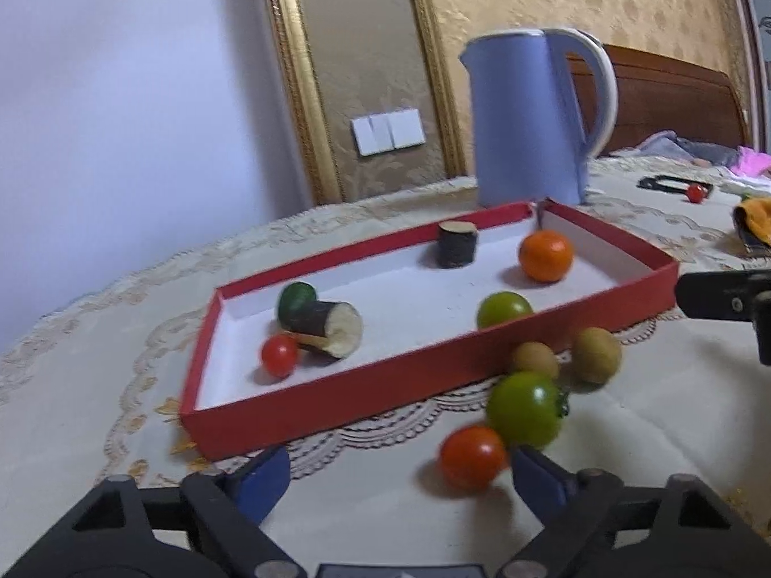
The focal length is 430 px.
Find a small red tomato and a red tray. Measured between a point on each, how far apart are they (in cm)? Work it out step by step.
Small red tomato: pixel (280, 355), depth ≈ 25.6 cm
Red tray: pixel (414, 381), depth ≈ 21.5 cm
Offset across the image ≈ 8.2 cm
Depth offset = 25.6 - 21.5 = 4.1 cm
Total distance = √(offset across the image² + depth offset²) = √(8.2² + 4.1²) = 9.2 cm
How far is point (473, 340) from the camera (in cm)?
21.2
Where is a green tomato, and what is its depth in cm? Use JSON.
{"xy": [526, 409], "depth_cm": 17.0}
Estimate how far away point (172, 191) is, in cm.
83.1
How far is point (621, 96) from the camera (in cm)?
114.8
